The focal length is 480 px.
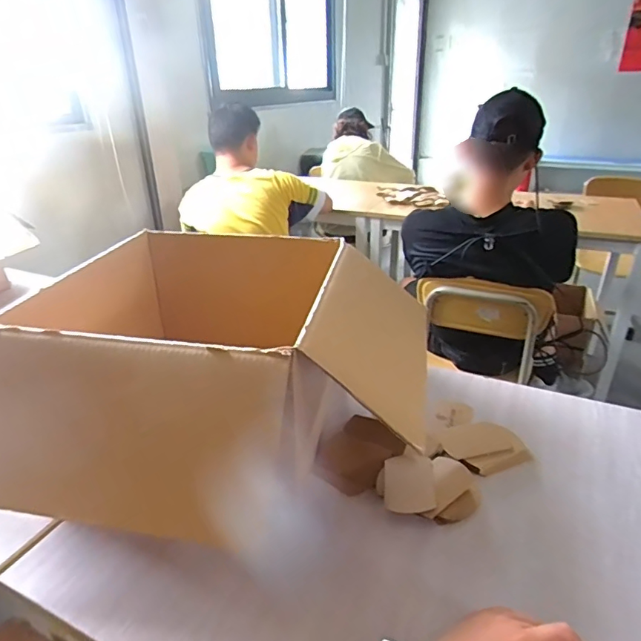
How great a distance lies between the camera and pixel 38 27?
1.511m

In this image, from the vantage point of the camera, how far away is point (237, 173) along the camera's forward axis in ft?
5.606

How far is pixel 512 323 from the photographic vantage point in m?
1.221

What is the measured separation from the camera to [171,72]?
7.170 ft

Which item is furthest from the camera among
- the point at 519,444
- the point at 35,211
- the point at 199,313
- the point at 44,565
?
the point at 35,211

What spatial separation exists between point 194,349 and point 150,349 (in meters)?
0.045

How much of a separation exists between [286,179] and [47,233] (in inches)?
34.96

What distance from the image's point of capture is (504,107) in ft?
3.536

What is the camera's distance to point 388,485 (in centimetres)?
58.8

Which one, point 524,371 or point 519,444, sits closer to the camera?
point 519,444

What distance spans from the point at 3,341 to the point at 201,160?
2.119 m

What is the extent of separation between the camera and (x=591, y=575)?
0.483 metres

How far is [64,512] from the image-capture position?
19.14 inches

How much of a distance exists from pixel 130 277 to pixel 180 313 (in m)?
0.112

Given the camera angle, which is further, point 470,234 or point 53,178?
point 53,178

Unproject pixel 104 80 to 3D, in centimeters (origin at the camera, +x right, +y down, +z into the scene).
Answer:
(-77.9, -86.5, 171.2)

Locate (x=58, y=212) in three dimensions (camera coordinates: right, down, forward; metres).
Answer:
(-0.962, -0.396, 1.744)

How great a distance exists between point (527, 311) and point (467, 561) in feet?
2.733

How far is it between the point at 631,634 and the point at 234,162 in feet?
5.490

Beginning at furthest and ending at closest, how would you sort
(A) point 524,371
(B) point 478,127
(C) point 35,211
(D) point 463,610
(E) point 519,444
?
(C) point 35,211, (A) point 524,371, (B) point 478,127, (E) point 519,444, (D) point 463,610

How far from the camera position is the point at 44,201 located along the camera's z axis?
1705 millimetres

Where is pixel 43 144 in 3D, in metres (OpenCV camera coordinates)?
(-0.964, -0.613, 1.653)
